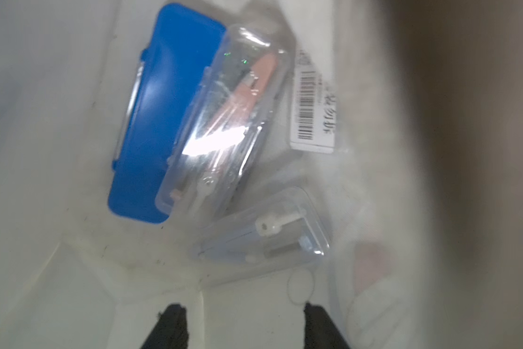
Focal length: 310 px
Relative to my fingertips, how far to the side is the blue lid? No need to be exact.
0.04 metres to the left
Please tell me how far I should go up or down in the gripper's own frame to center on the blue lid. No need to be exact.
0.06 metres up
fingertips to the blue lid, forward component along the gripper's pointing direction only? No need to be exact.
~0.14 metres
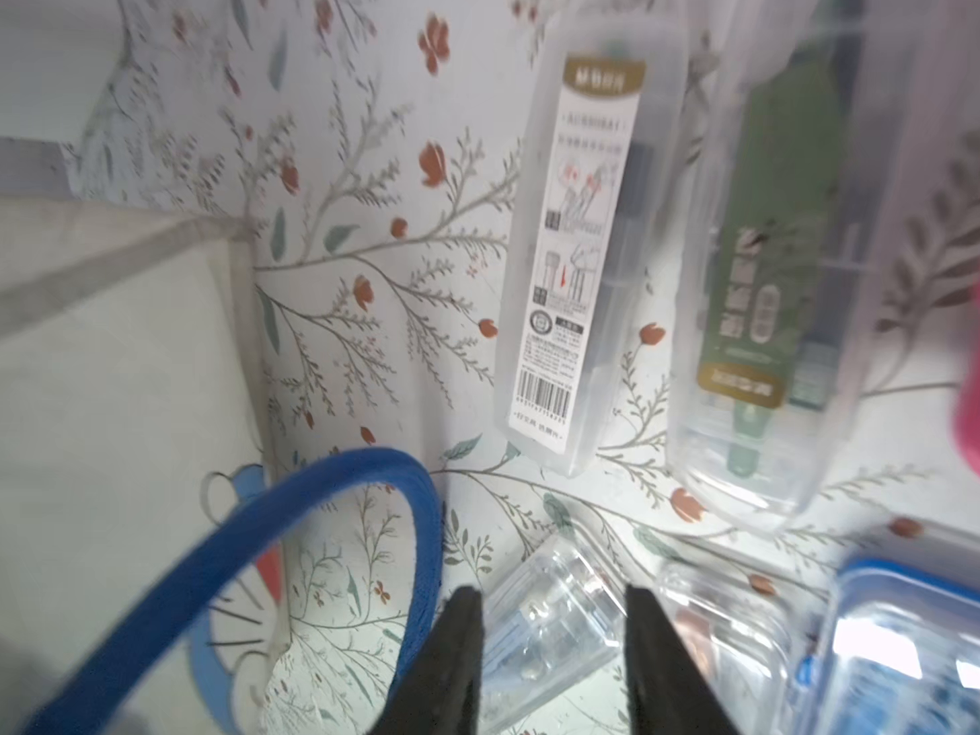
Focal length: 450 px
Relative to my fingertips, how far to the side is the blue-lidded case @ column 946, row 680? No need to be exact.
0.09 metres to the right
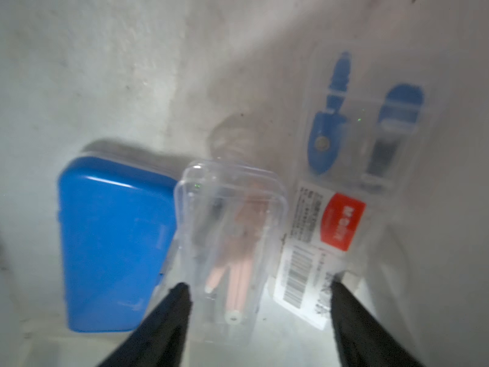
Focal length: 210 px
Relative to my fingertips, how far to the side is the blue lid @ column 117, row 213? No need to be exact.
0.08 metres to the left
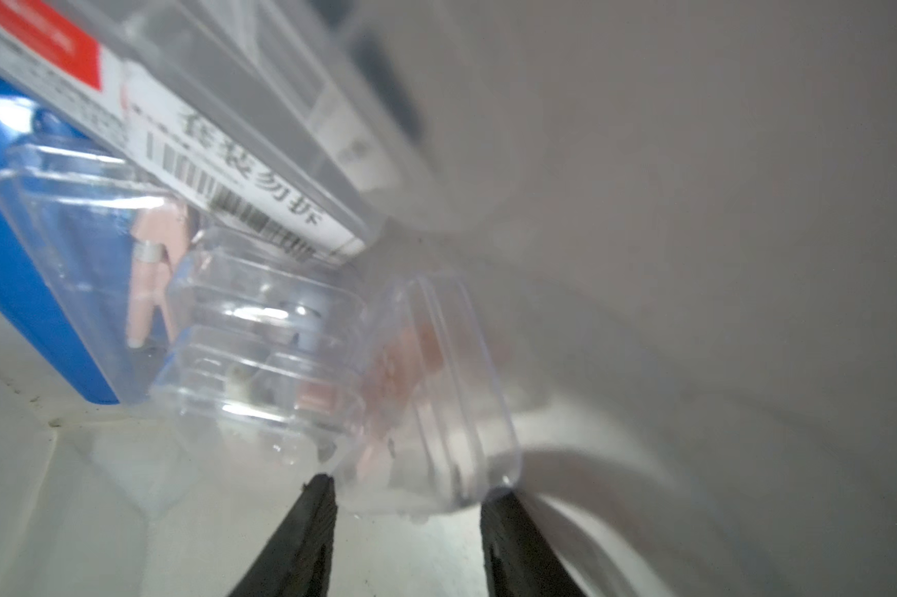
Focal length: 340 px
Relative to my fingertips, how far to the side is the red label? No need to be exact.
0.06 metres to the left
